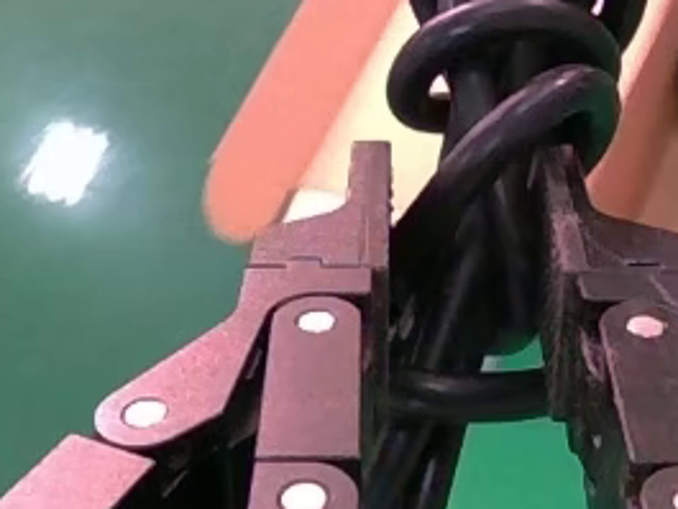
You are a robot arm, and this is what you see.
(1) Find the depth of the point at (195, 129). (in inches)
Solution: ~26 in
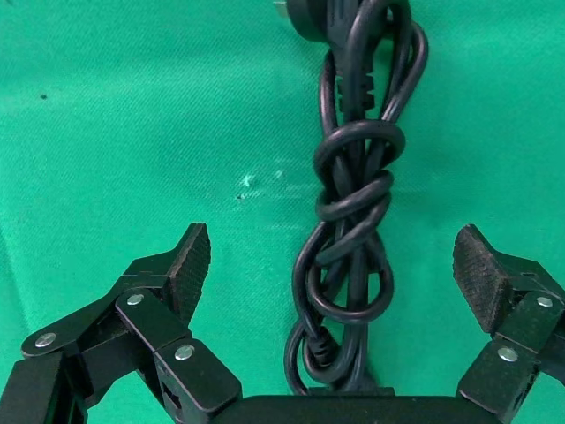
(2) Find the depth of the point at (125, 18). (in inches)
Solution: ~7 in
